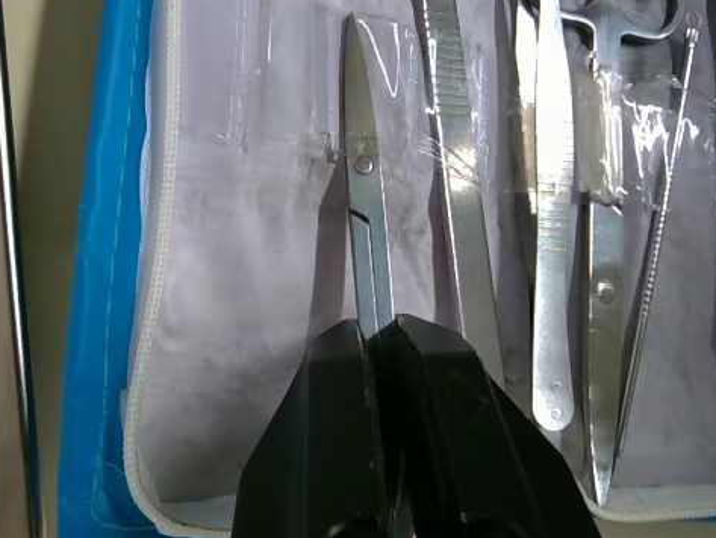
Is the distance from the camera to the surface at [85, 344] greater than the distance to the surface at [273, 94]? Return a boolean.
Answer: false
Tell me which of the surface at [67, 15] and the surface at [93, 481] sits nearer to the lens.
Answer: the surface at [93, 481]
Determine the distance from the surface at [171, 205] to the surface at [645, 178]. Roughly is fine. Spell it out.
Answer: one hundred eight millimetres
